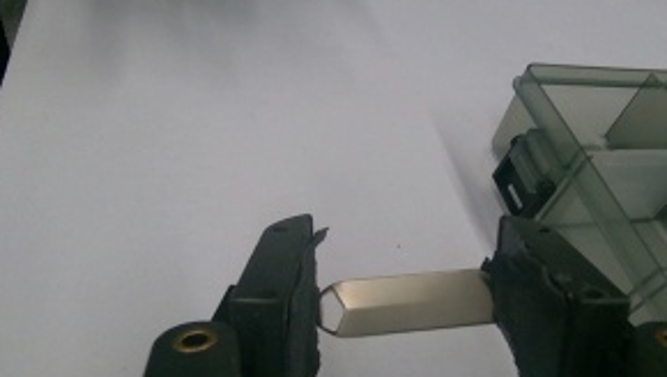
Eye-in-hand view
Q: How far off is the small metal bar near (x=405, y=299) from whoever took this picture?
(1) 6 cm
(2) 9 cm
A: 2
Q: Compute the depth of the spot at pixel (x=435, y=178) in camera coordinates.
(1) 21 cm
(2) 38 cm
A: 1
Q: Estimate how far the spot at pixel (x=463, y=311) lies from the spot at pixel (x=509, y=122) in the physical scene.
(1) 7 cm
(2) 14 cm
A: 2
Q: Please report how much more distance separates the camera from the spot at pixel (x=330, y=28) than from the spot at pixel (x=463, y=311).
(1) 18 cm
(2) 8 cm
A: 1
Q: How far into the scene is the spot at pixel (x=509, y=122), counting from the camera?
(1) 12 cm
(2) 21 cm
A: 2
Q: How much distance lies between the small metal bar near (x=405, y=299) and the spot at pixel (x=534, y=355), point to point? Round it.
A: 2 cm
Q: what depth is the spot at pixel (x=497, y=272) at
(1) 2 cm
(2) 5 cm
(3) 9 cm
(4) 3 cm
A: 3
